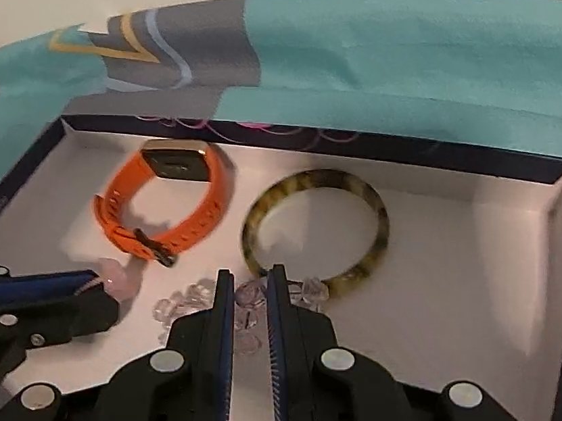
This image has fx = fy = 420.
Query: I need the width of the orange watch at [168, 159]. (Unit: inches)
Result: 2.6
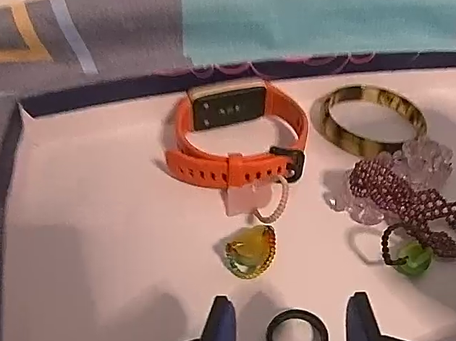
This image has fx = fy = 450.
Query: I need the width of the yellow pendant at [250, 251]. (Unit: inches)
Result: 0.8
